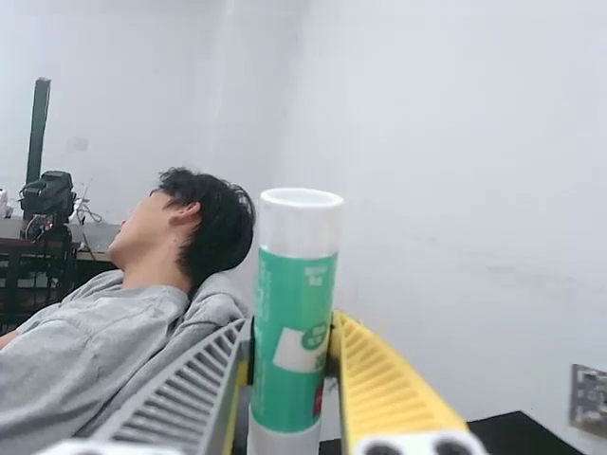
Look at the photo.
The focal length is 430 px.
Find out if the surface at (x=429, y=400) is farther than 0.05 meters from the camera
Options: No | Yes

Yes

Camera distance of the surface at (x=388, y=170)?
Options: 3.15 meters | 1.87 meters | 1.11 meters | 0.66 meters

1.11 meters

Distance of the surface at (x=297, y=401) relative to the surface at (x=517, y=55)?
Options: 0.92 meters | 0.10 meters | 0.21 meters | 0.43 meters

0.92 meters

Work out how far the surface at (x=492, y=401) is from the camera's viewpoint.
Options: 0.50 meters | 0.80 meters

0.80 meters

From the viewpoint of this shot, is the surface at (x=517, y=55) under 2 meters away?
Options: Yes | No

Yes

Camera distance of the surface at (x=297, y=401)?
Options: 0.75 meters | 0.40 meters | 0.11 meters | 0.21 meters

0.11 meters

distance from camera to the surface at (x=99, y=87)?
Options: 6.06 meters | 3.50 meters | 2.03 meters

2.03 meters

